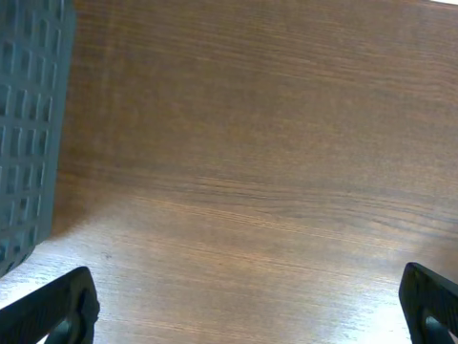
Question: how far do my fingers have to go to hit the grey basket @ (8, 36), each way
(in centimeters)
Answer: 21.0 cm to the left, 6.1 cm up, 21.8 cm forward

